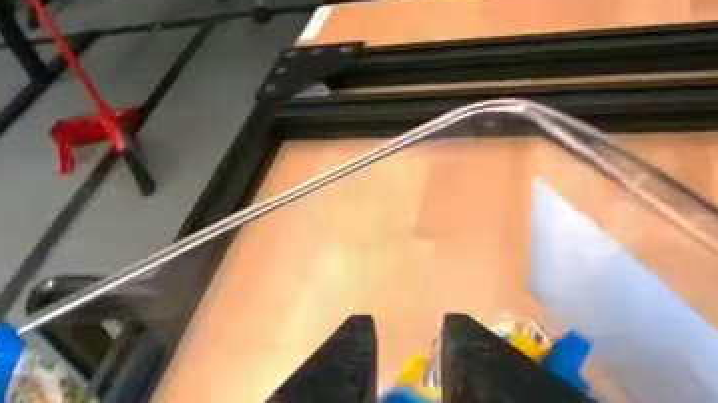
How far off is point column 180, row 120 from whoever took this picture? ~2.123m
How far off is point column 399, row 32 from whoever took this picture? ~0.481m
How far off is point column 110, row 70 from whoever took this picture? ~2.531m
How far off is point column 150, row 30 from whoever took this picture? ~2.712m
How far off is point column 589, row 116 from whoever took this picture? ~0.349m
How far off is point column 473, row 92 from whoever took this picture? ~0.387m
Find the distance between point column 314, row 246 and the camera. ~0.343m
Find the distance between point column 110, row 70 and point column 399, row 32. ~2.318m
